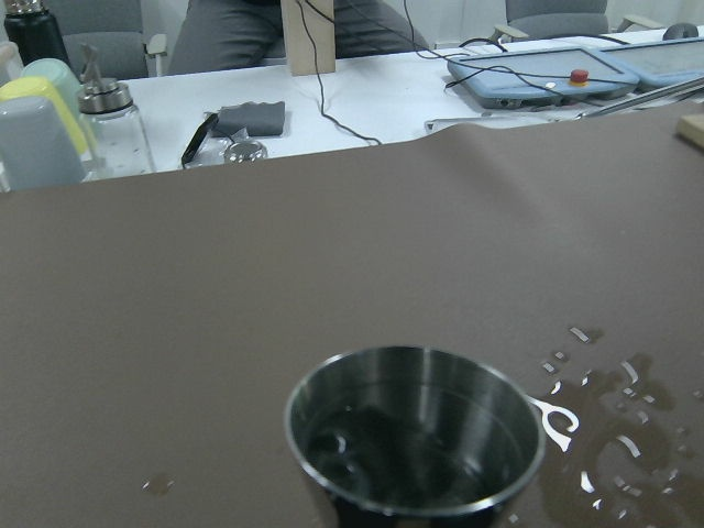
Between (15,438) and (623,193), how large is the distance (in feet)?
1.57

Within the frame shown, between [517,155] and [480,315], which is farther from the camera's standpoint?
[517,155]

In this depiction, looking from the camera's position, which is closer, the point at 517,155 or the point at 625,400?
the point at 625,400

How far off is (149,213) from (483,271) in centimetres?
28.1

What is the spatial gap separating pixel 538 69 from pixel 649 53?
0.28 m

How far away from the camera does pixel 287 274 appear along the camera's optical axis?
368mm

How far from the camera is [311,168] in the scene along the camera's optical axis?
1.628 feet

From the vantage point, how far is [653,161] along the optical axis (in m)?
0.50

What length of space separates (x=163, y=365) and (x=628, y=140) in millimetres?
502

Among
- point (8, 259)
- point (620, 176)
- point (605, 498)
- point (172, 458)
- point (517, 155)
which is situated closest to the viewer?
point (605, 498)

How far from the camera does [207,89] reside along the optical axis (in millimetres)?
999

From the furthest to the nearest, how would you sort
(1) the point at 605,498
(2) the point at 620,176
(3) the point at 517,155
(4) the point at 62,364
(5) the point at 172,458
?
(3) the point at 517,155 > (2) the point at 620,176 > (4) the point at 62,364 > (5) the point at 172,458 > (1) the point at 605,498

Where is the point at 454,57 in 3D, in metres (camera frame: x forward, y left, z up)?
(1.033, -0.206, 0.423)

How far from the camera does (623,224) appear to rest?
41.0 cm

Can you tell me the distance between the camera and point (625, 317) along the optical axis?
327 millimetres

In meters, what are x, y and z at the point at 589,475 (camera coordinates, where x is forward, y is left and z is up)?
(0.243, -0.112, -0.099)

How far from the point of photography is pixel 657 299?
1.112ft

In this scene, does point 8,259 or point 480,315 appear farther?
point 8,259

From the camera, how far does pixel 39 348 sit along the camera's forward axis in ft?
1.03

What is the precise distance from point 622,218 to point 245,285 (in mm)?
305

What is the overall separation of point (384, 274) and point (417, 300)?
35mm

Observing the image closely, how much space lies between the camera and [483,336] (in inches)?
12.45

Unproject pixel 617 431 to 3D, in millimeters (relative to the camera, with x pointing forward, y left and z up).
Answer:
(261, -136, -84)
